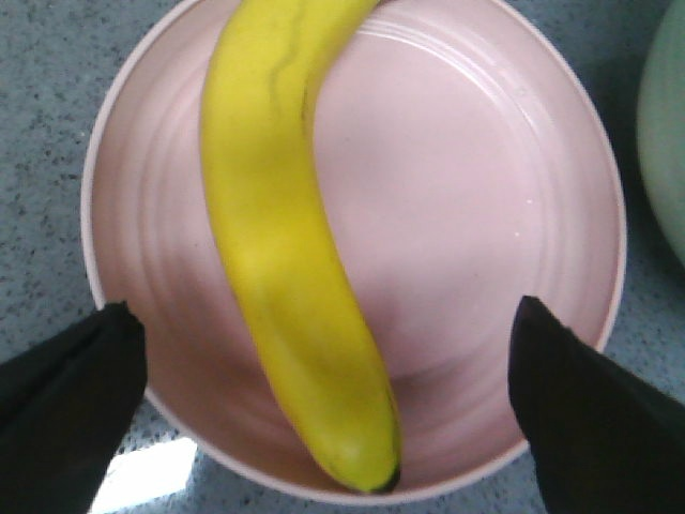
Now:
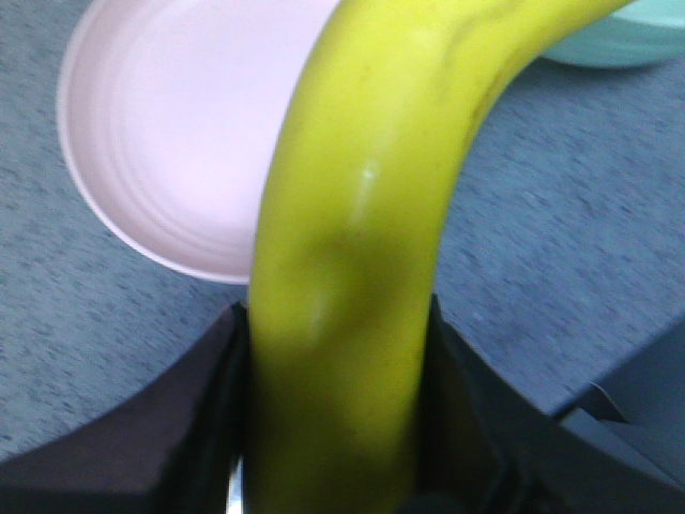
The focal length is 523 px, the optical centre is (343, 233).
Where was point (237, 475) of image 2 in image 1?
out of view
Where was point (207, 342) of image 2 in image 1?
on the gripper
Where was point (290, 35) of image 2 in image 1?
[428, 138]
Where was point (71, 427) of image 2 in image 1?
out of view
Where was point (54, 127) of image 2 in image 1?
[73, 128]
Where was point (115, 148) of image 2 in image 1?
[149, 200]
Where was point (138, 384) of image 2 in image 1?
out of view
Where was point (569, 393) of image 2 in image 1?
out of view
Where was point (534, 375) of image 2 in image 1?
out of view
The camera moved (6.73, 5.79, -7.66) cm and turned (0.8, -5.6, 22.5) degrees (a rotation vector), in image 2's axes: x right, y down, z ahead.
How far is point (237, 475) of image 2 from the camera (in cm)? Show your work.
Match in image 1: out of view, so can't triangulate
Depth ~ 11.1 cm
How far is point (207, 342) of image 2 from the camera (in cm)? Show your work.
Match in image 1: it moves with the camera, so can't triangulate
Depth ~ 9.8 cm
